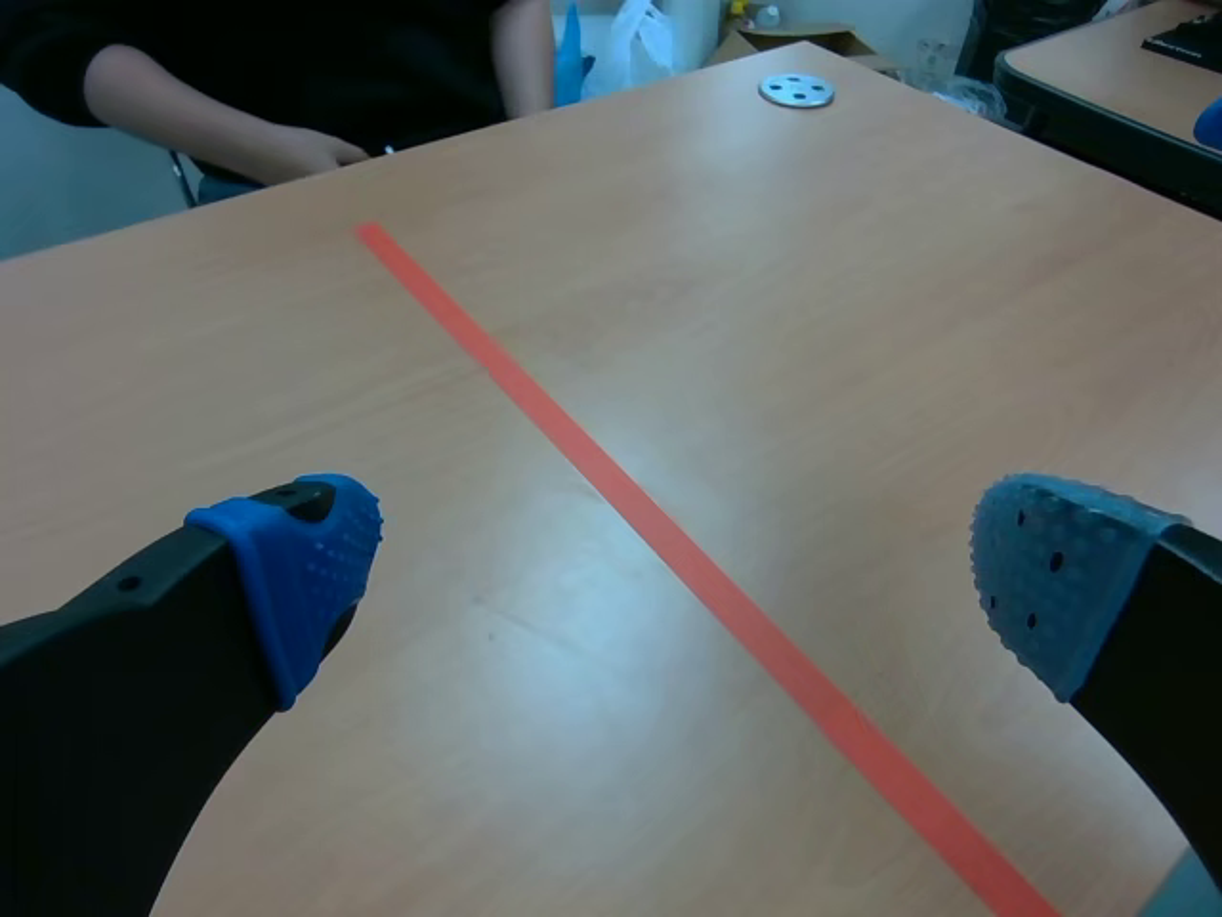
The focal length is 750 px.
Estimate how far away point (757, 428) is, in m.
0.423
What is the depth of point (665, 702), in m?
0.321
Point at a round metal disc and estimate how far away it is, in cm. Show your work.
Pixel: (795, 90)
Edges: (760, 90), (833, 90)
Size in pixels = 833 - 760 = 73 px
True size ≈ 6.8 cm
Distance from the camera = focal length × true size / size in pixels = 750 × 6.8 / 73 = 69.9 cm
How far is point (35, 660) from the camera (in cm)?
6.1
